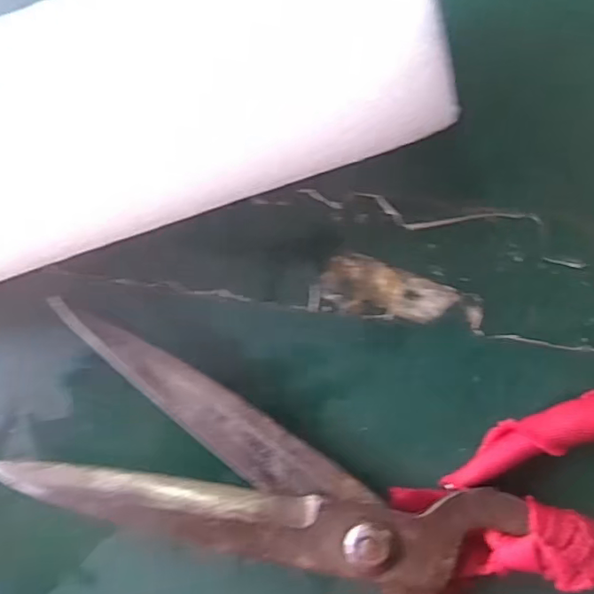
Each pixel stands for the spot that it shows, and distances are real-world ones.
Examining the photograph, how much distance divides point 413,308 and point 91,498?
0.09 meters

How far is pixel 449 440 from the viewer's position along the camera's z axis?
0.13 metres

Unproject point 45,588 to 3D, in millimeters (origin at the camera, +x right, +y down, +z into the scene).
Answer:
(-66, 78, 155)

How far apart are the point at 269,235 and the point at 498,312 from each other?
0.06m

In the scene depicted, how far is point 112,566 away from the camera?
0.15m

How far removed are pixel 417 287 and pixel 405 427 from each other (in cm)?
3.5

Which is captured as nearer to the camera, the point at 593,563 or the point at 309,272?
the point at 593,563

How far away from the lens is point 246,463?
13.7 cm

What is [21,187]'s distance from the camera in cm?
13.8

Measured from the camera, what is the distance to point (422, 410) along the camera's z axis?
0.14m

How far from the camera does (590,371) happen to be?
0.416 feet

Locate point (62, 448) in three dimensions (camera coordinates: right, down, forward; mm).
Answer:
(-60, 41, 158)

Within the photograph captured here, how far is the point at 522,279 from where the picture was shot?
5.20 inches

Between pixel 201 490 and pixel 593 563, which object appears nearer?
pixel 593 563

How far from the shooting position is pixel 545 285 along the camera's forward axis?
0.13 m

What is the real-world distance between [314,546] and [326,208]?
82 mm

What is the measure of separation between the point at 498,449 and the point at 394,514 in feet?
0.10

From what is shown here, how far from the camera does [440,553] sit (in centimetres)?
12.1

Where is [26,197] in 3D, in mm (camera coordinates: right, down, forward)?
(-57, -20, 139)

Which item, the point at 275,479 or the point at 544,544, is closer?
the point at 544,544

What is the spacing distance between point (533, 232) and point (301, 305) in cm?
6.0
